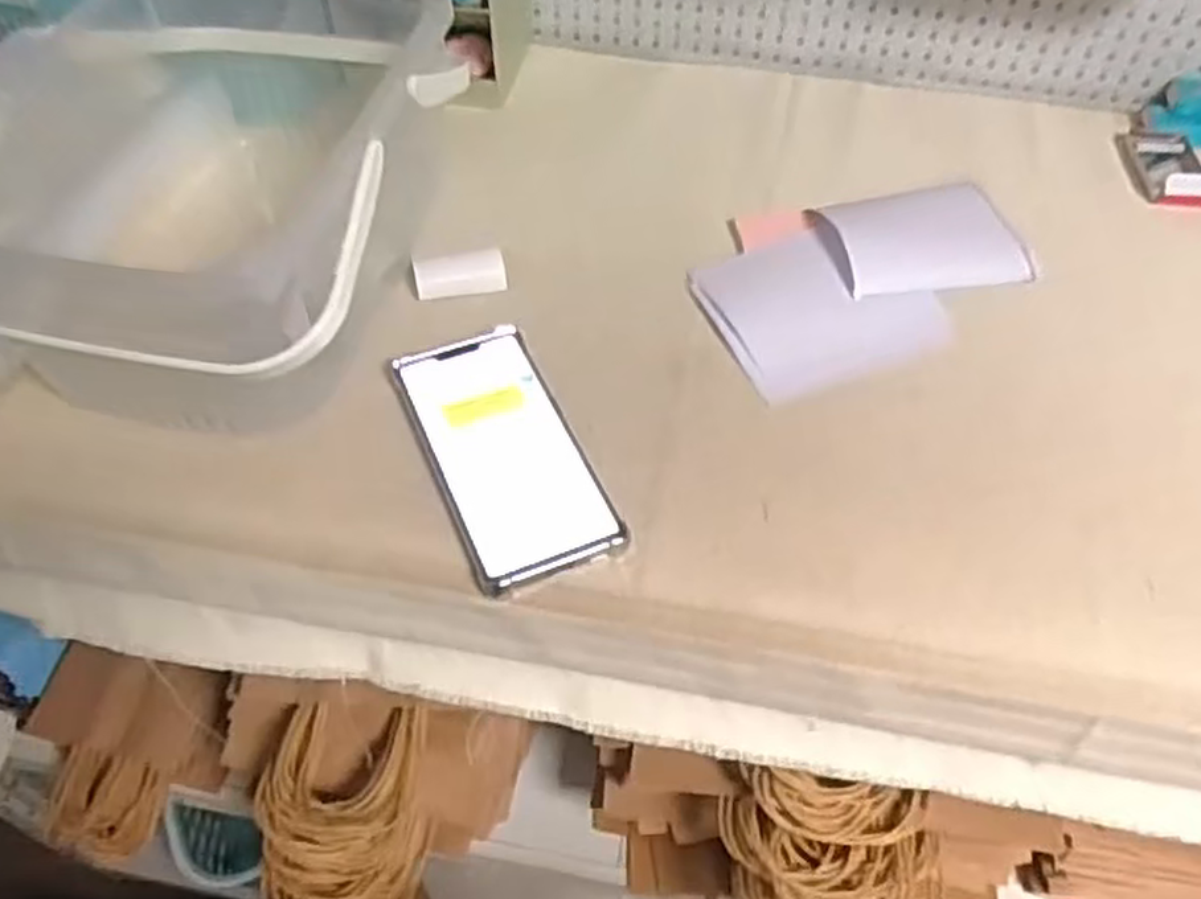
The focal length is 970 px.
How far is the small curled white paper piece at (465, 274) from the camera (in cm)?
60.6
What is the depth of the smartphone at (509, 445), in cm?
52.4
